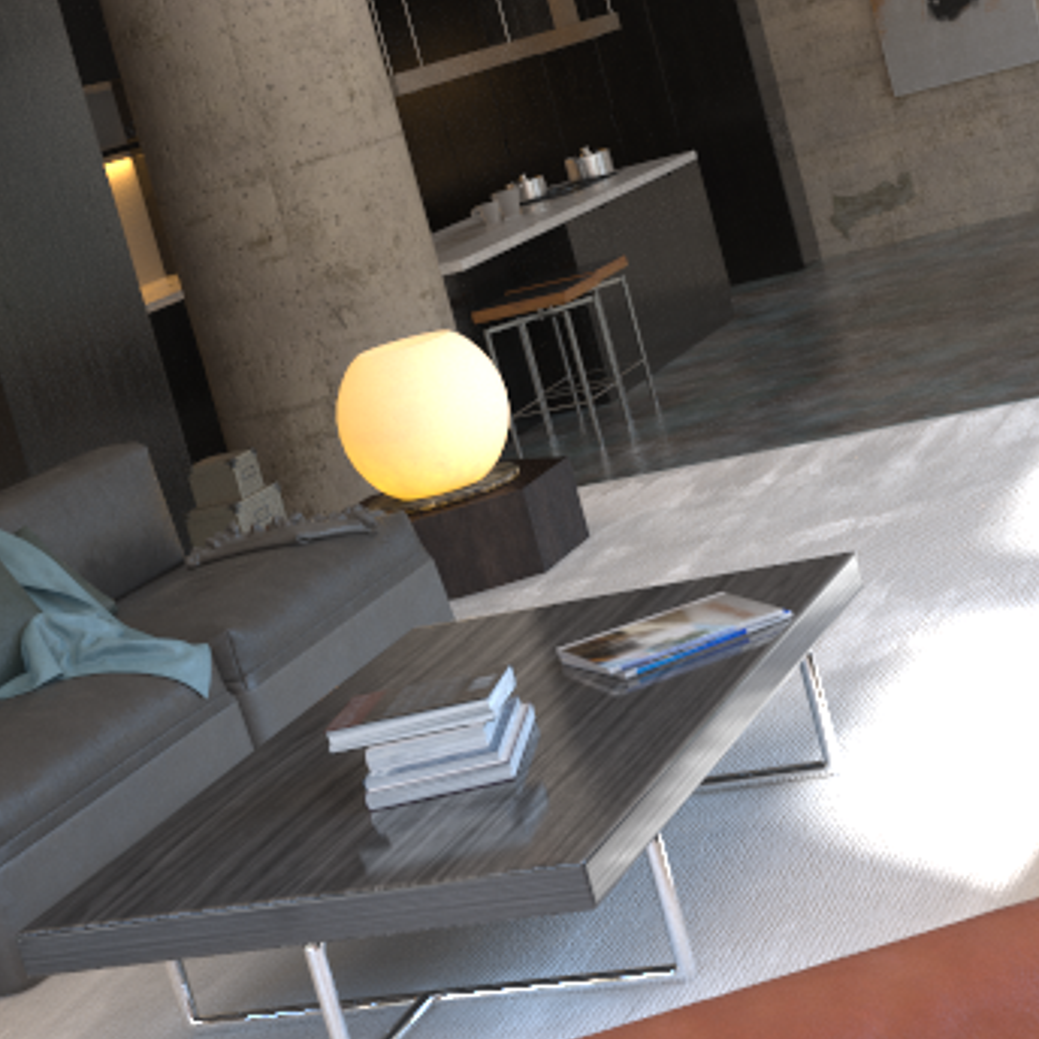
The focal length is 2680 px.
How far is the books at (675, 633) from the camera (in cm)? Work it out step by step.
Edges: (571, 671), (773, 604)
True span ≈ 35.8 cm
Span in the image = √((773 − 571)² + (671 − 604)²) = 213 px
Distance = focal length × true span / span in the image = 2680 × 35.8 / 213 = 450.4 cm
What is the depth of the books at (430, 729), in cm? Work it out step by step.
Edges: (329, 749), (529, 707)
True span ≈ 31.4 cm
Span in the image = √((529 − 329)² + (749 − 707)²) = 204 px
Distance = focal length × true span / span in the image = 2680 × 31.4 / 204 = 412.5 cm
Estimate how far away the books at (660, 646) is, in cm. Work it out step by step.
Edges: (580, 674), (779, 607)
True span ≈ 35.3 cm
Span in the image = √((779 − 580)² + (674 − 607)²) = 210 px
Distance = focal length × true span / span in the image = 2680 × 35.3 / 210 = 450.5 cm
